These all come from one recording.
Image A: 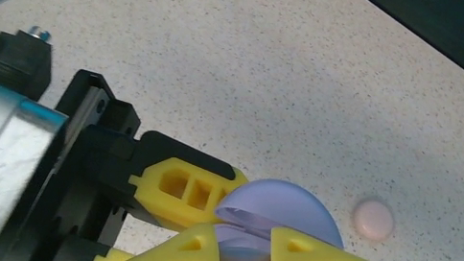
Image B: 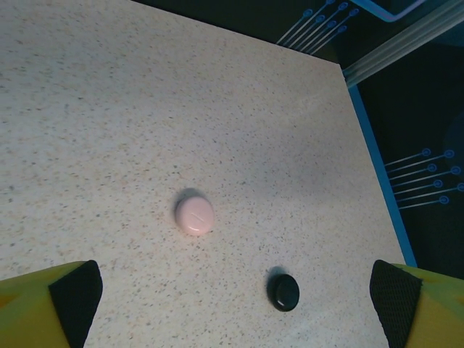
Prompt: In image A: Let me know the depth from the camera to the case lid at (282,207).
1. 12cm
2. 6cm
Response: 1. 12cm

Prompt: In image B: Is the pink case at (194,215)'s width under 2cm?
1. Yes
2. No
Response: 2. No

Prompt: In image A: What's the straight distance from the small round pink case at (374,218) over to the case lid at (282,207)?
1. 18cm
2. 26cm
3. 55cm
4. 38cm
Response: 4. 38cm

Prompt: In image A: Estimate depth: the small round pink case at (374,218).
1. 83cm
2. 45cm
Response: 2. 45cm

